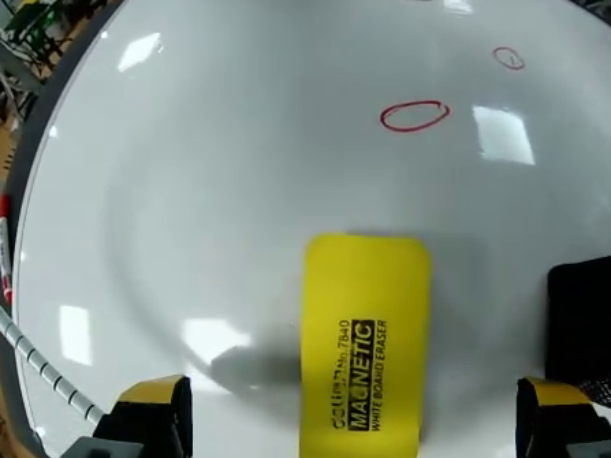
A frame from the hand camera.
point-to-point distance the surface at (201,148)–the surface at (536,362) (inches): 8.9
point-to-point distance the surface at (502,187)–the surface at (118,208) (inches): 9.2
point-to-point distance the surface at (358,29)–the surface at (596,193) (inches): 8.2
the surface at (118,208) vs the surface at (536,362) nearer: surface at (536,362)
the surface at (596,193) depth (inches): 4.8
the surface at (201,148) camera range (inches): 6.3
the surface at (331,451) z distance from camera (inches): 3.5
farther from camera (the surface at (502,187) vs the surface at (358,29)): surface at (358,29)
